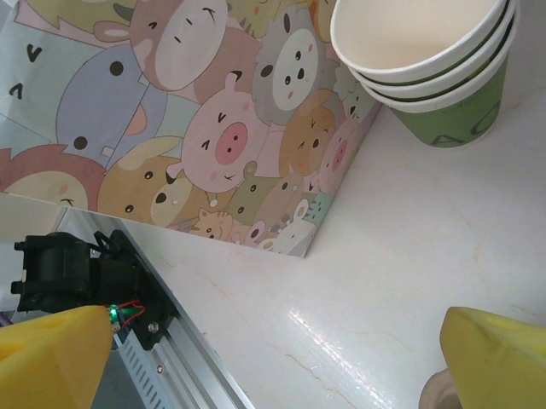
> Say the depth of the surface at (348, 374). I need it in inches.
Approximately 11.1 inches
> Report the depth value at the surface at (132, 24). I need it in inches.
Approximately 5.3 inches
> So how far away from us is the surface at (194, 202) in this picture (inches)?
Approximately 7.9 inches
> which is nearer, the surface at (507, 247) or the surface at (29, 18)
The surface at (29, 18)
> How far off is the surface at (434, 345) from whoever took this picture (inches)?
Approximately 9.8 inches
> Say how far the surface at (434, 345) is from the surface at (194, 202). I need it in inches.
Approximately 8.1 inches
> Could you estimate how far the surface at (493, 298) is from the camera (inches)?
Approximately 9.3 inches
